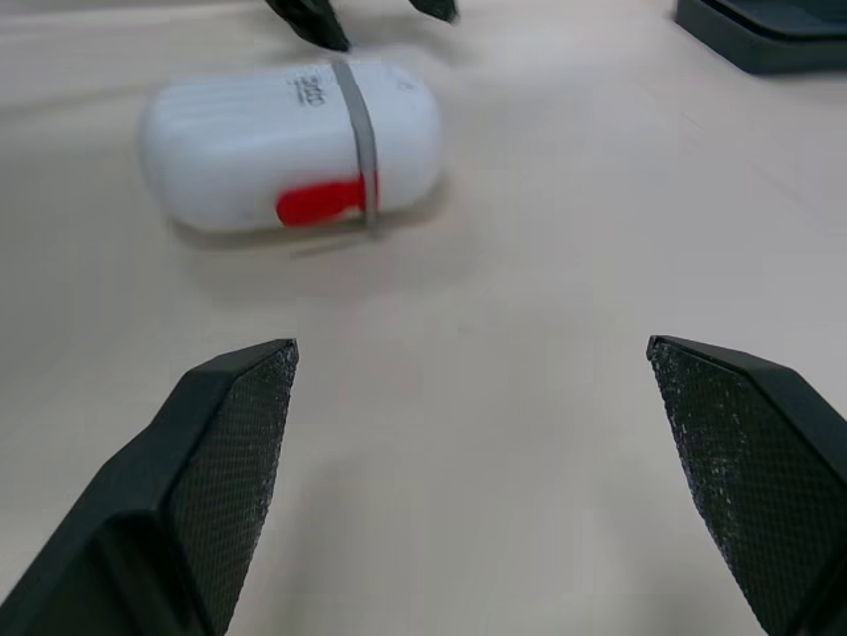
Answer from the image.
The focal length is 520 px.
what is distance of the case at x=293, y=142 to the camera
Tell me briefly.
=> The case at x=293, y=142 has a depth from the camera of 17.0 centimetres.
